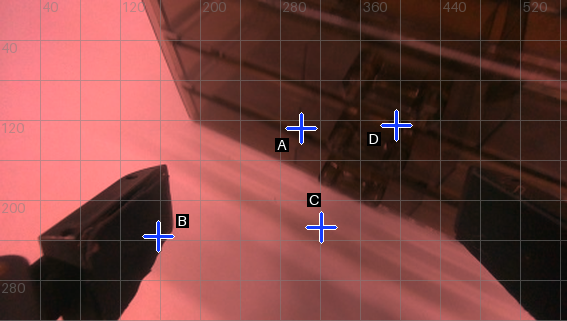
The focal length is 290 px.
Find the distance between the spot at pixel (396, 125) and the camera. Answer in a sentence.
The range from the camera to the spot at pixel (396, 125) is 11.8 cm.

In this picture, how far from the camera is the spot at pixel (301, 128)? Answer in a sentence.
The z-distance from the camera to the spot at pixel (301, 128) is 15.0 cm.

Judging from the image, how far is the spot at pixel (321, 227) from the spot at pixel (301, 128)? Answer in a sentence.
From the spot at pixel (321, 227) to the spot at pixel (301, 128) it is 5.7 cm.

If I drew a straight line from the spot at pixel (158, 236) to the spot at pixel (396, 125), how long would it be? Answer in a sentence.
In the real scene, the spot at pixel (158, 236) and the spot at pixel (396, 125) are separated by 9.6 cm, point to point.

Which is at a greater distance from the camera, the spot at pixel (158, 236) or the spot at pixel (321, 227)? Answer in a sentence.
Out of the spot at pixel (158, 236) and the spot at pixel (321, 227), the one further from the camera is the spot at pixel (321, 227).

